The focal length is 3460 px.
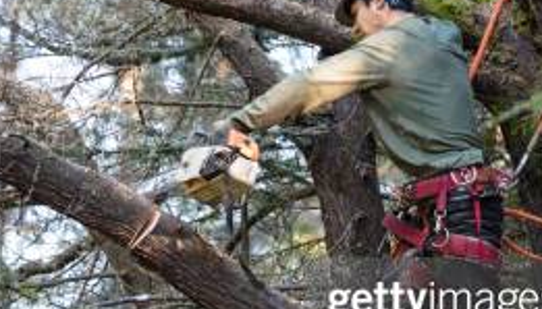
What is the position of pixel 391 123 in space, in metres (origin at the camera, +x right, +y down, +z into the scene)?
(0.40, -0.10, 11.60)

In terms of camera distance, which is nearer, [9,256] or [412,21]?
[412,21]

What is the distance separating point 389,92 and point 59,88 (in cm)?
300

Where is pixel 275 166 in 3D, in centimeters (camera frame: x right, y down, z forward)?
(2, 6, 1552)

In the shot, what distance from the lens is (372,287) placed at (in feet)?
40.5

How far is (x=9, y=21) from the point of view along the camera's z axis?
46.7 ft

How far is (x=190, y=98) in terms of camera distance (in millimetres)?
15727

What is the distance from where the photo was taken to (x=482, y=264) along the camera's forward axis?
1136 centimetres

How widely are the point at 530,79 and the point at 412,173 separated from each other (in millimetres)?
1045

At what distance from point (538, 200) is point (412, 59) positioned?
1741 millimetres

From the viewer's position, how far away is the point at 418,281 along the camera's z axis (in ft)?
37.6

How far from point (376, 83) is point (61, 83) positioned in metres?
3.20

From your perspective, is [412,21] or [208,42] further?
[208,42]

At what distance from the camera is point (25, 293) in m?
14.3

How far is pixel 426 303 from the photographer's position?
11471 mm

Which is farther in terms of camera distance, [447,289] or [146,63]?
[146,63]

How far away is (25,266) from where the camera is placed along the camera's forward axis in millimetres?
15653

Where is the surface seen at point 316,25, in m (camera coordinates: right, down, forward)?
(0.17, -0.47, 12.68)

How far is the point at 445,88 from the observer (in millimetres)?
11388

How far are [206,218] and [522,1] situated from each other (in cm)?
386

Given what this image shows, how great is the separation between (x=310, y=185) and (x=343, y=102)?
2027 mm
